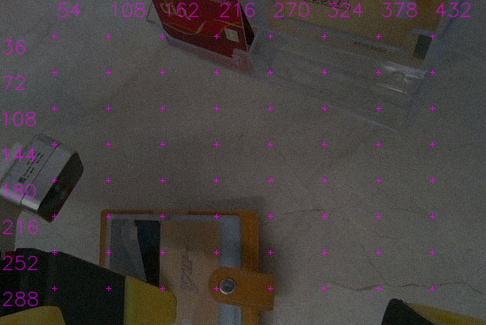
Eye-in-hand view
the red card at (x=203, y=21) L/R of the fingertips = left
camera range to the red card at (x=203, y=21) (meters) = 0.22
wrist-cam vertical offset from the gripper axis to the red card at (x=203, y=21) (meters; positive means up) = 0.08
